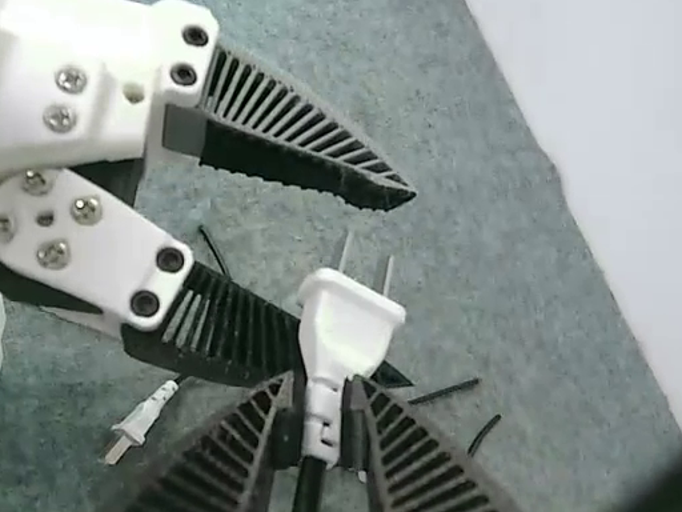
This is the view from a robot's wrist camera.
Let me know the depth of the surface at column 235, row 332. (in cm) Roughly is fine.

14

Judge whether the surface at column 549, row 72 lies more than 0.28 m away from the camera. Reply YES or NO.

YES.

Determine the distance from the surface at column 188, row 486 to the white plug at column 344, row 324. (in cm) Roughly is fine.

7

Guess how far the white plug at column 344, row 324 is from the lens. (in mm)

148

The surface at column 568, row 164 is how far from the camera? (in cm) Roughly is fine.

58

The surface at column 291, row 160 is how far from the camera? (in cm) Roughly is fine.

15

